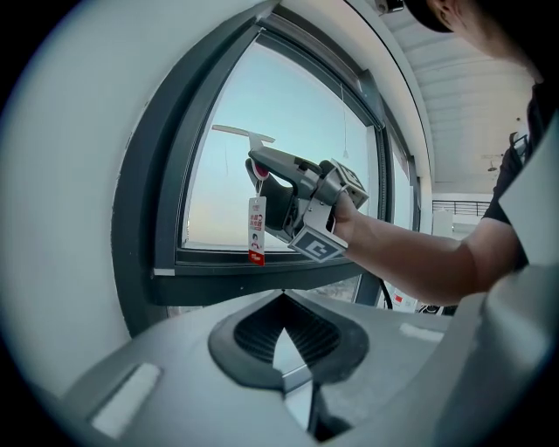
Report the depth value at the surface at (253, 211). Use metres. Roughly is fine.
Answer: Looks like 0.19 m.
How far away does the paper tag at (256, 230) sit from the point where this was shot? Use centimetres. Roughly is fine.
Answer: 18 cm from the camera.
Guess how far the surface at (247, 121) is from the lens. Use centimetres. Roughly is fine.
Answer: About 28 cm from the camera.
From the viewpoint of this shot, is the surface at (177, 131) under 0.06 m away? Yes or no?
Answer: no
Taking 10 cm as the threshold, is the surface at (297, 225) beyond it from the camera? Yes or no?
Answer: yes
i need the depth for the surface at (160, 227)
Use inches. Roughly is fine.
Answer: About 6 in.
